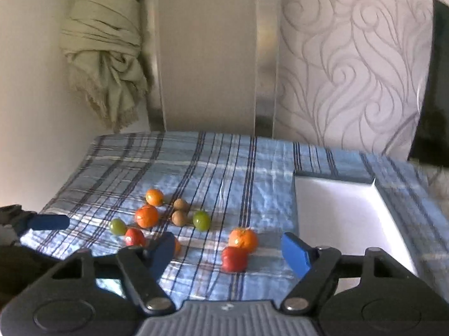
- Measure the width of the red fruit at (234,257) from the image. Tell me briefly.
- I'd say 0.033 m.
- Which is farther from the spot the photo was taken from, the red fruit at (234,257) or the blue checked cloth? Tell me briefly.
- My answer is the blue checked cloth.
- how far is it the red fruit at (234,257) to the blue checked cloth at (237,178)
Tell me briefly.
- Roughly 0.224 m in a straight line.
